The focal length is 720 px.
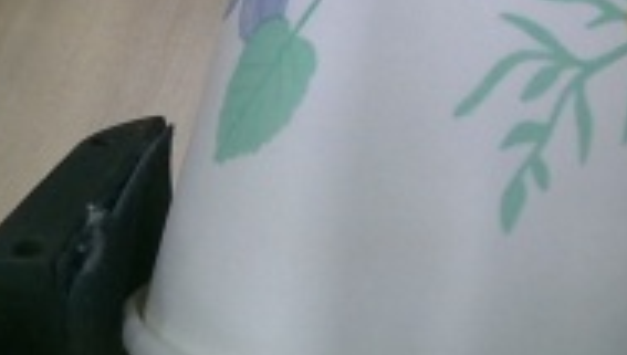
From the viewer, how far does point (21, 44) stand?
16.4cm

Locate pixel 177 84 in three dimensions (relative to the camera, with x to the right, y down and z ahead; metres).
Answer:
(-0.030, -0.021, 0.159)

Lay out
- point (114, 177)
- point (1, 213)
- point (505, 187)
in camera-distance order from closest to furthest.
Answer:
1. point (505, 187)
2. point (114, 177)
3. point (1, 213)

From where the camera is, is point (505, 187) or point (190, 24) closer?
point (505, 187)

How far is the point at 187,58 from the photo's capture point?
0.16 metres

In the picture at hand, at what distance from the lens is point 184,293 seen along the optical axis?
0.06 meters

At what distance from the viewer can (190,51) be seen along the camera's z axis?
162 millimetres

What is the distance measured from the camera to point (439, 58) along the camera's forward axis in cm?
5.3

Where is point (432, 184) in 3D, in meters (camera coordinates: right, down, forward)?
(0.009, 0.000, 0.053)

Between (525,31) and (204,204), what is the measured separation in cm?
3.0

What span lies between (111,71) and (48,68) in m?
0.01

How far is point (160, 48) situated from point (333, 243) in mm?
118

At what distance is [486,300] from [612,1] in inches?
0.96

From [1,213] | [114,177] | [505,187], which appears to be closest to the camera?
[505,187]

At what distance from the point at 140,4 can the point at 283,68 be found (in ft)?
0.39

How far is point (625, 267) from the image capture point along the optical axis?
5.4 centimetres

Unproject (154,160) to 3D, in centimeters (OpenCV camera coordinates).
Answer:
(-1.9, -0.2, 8.6)

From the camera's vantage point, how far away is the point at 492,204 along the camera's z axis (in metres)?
0.05

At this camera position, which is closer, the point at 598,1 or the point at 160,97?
the point at 598,1

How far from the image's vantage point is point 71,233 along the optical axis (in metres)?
0.07

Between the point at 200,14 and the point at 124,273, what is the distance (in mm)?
99

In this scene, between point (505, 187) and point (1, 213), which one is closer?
point (505, 187)

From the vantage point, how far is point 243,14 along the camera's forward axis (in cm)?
6.3
